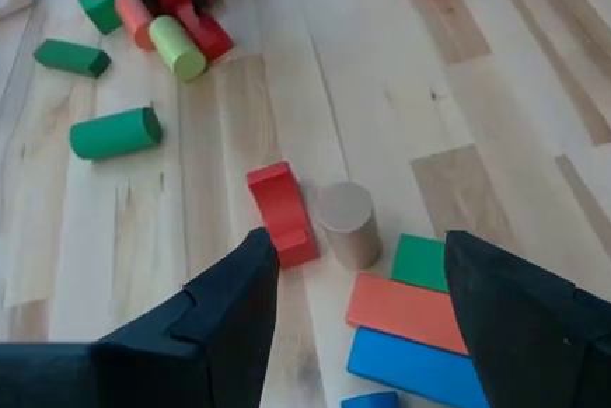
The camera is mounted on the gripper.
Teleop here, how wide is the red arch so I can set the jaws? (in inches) Approximately 1.2 inches.
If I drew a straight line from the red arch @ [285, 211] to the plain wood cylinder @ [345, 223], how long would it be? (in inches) Approximately 2.9 inches.
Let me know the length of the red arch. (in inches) Approximately 2.6 inches.
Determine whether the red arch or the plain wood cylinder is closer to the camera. The plain wood cylinder.
